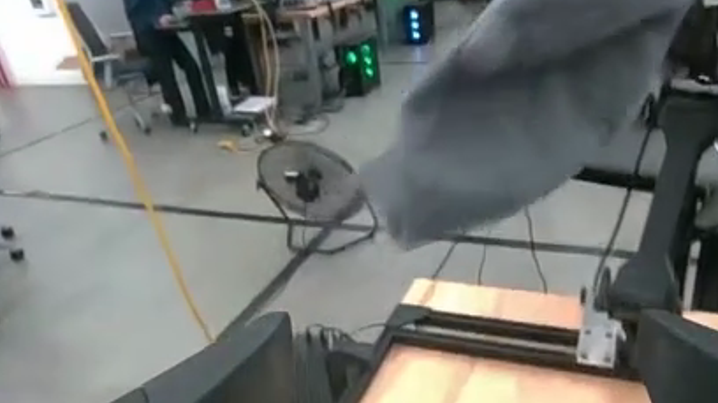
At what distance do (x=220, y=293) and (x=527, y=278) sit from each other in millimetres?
1422

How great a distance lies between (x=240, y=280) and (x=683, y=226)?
235.6cm

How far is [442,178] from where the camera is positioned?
22.8 centimetres

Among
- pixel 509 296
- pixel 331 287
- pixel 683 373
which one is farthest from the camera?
pixel 331 287

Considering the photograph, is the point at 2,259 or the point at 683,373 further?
the point at 2,259

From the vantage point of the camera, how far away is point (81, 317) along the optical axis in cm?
269.3

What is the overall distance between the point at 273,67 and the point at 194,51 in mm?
648

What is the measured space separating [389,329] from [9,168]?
4866 mm

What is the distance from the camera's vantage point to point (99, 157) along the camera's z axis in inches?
188.08

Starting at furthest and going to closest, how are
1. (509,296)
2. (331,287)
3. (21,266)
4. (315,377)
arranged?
(21,266) > (331,287) > (315,377) > (509,296)

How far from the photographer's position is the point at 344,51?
18.420ft

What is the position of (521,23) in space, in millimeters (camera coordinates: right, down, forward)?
(59, -64, 204)

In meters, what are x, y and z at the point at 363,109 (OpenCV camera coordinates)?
(0.051, -0.812, 5.162)

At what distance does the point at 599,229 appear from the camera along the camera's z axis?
275.1 centimetres

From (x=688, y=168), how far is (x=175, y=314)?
2.359m

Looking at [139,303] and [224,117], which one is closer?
[139,303]

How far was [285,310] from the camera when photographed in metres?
2.540

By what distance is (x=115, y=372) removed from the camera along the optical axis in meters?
2.298

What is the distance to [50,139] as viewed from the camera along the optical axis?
5368 millimetres

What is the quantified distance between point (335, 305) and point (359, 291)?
0.141 m

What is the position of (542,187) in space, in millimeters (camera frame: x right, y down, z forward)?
(77, -6, 233)

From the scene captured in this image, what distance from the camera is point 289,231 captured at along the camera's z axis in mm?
3204

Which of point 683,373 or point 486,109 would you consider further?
point 486,109
